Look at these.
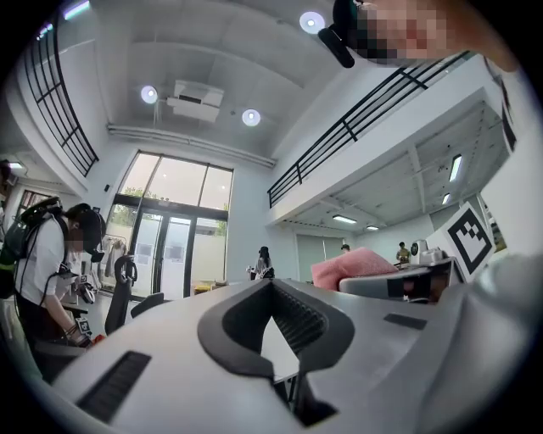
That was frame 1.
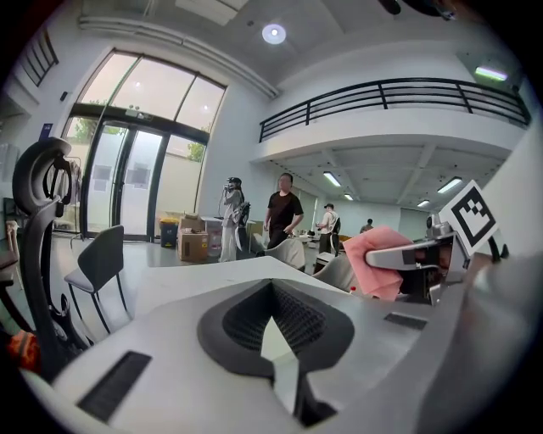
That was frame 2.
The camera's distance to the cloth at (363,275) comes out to 0.17 m.
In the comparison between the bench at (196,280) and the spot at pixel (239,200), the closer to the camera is the bench at (196,280).
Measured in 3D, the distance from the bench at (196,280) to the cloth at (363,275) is 0.52 m.
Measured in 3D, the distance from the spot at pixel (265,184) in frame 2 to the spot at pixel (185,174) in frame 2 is 2.29 m.
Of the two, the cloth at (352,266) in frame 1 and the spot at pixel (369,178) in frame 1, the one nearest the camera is the cloth at (352,266) in frame 1.
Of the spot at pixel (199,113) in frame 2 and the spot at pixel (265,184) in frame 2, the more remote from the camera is the spot at pixel (265,184) in frame 2.
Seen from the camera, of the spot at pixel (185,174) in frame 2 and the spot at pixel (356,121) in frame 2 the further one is the spot at pixel (185,174) in frame 2.
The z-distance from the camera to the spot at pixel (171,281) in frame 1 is 2.58 m.
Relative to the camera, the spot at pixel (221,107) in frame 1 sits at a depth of 3.43 m.
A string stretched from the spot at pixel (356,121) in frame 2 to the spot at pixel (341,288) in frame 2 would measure 2.40 m.
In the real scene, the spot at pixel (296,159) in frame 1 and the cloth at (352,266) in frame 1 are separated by 3.98 m, point to point.
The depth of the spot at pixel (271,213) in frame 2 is 2.01 m.
